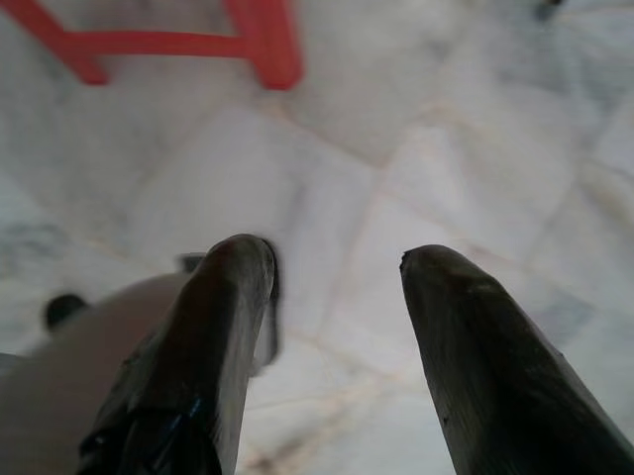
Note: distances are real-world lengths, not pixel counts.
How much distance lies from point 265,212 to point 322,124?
0.16m

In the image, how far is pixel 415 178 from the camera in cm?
63.2

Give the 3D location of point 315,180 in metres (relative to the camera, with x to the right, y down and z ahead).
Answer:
(0.003, -0.080, 0.625)

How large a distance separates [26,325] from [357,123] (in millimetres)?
609

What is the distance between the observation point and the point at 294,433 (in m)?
0.66

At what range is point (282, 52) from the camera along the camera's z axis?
1.642ft

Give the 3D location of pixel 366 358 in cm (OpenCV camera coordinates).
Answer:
(8.6, 20.6, 65.0)

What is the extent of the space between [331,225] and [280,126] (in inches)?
6.75

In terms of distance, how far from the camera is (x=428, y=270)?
0.283 ft

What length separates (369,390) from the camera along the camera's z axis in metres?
0.66

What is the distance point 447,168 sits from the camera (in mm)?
634

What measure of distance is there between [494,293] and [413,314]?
0.03 metres

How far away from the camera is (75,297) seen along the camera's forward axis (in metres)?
0.63

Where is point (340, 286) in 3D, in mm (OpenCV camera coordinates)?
(43, 86, 639)

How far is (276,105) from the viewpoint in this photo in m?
0.61

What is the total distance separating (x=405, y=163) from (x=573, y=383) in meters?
0.60

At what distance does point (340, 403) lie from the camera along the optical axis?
2.147 ft

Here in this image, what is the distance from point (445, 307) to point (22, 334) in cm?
75.7
